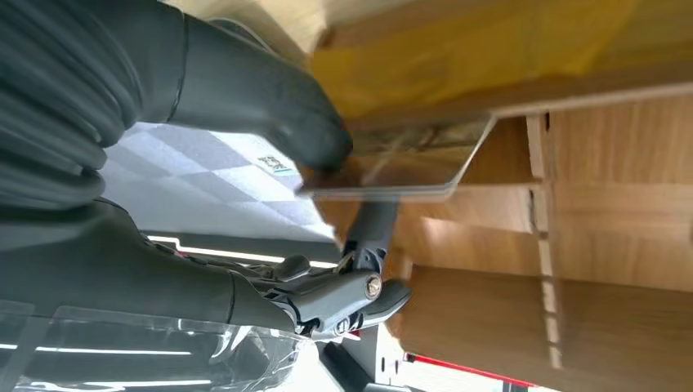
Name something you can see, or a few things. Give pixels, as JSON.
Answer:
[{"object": "thin card", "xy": [408, 159]}]

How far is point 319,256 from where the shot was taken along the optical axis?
3.75 m
